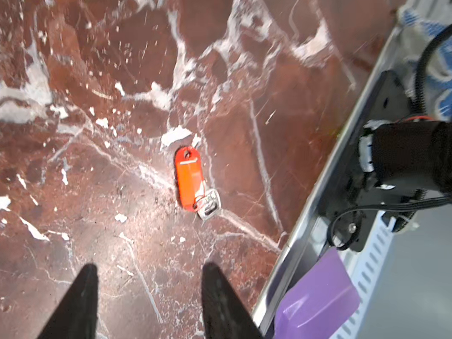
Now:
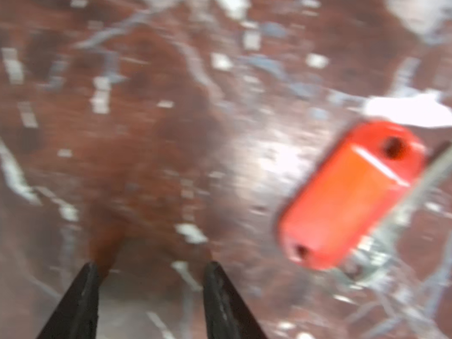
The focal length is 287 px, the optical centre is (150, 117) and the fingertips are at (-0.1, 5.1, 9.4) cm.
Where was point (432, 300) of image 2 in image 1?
[217, 199]
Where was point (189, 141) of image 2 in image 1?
[106, 179]
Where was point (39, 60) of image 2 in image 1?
[32, 174]
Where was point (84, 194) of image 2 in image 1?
[70, 224]
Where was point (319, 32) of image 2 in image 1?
[135, 121]
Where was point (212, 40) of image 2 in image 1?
[101, 138]
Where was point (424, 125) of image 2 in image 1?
[182, 137]
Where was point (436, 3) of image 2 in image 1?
[166, 99]
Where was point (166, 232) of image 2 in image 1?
[110, 223]
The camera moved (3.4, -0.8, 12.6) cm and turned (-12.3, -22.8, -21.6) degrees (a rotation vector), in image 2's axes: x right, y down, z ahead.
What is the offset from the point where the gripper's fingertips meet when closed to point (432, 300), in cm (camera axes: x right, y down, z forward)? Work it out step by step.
Same point in image 1: (217, 199)
Lens distortion: small
With the camera's turn undone = (217, 199) rotated by (12.3, 22.8, 21.6) degrees = (317, 188)
Shift in x = 317 - 432 = -115 px
Pixels from centre = 317 - 150 = 167 px
Depth = (focal length * move right - pixels from centre * move ahead) / shift = (287 * 3.4 - 167 * 12.6) / (-115) = (975.8 - 2104.2) / (-115) = -1128.4 / (-115) = 9.8 cm
Right of the camera: about 9.7 cm
Down from the camera: about 5.8 cm
Offset = (right, down, depth) - fingertips = (9.7, 5.8, 9.8) - (-0.1, 5.1, 9.4) = (9.8, 0.7, 0.4) cm
Between the fingers? no
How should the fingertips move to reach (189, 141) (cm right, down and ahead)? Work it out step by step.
Same point in image 1: (106, 179)
Lens distortion: small
With the camera's turn undone = (106, 179) rotated by (12.3, 22.8, 21.6) degrees = (211, 119)
Shift in x = 211 - 189 = 22 px
Pixels from centre = 211 - 150 = 61 px
Depth = (focal length * move right - pixels from centre * move ahead) / shift = (287 * 3.4 - 61 * 12.6) / 22 = (975.8 - 768.6) / 22 = 207.2 / 22 = 9.4 cm
Right of the camera = (x - centre x) * depth / focal length = (189 - 150) * 9.4 / 287 = 1.3 cm
Down from the camera = (y - centre y) * depth / focal length = (141 - 117) * 9.4 / 287 = 0.8 cm
Offset = (right, down, depth) - fingertips = (1.3, 0.8, 9.4) - (-0.1, 5.1, 9.4) = (1.4, -4.3, 0.0) cm
Between the fingers? no
